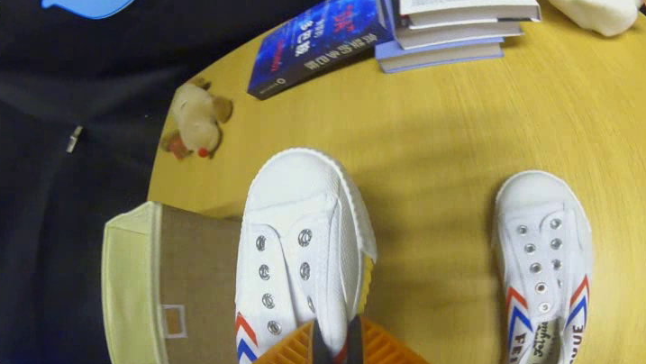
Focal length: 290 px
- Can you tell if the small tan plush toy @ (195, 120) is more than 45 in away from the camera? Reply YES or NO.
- NO
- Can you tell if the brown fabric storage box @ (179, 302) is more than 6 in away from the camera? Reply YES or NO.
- YES
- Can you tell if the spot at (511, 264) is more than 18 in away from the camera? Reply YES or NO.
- NO
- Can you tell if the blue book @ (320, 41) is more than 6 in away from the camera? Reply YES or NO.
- YES
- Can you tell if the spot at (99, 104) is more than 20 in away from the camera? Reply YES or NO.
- YES
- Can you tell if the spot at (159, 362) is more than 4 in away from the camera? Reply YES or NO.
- YES
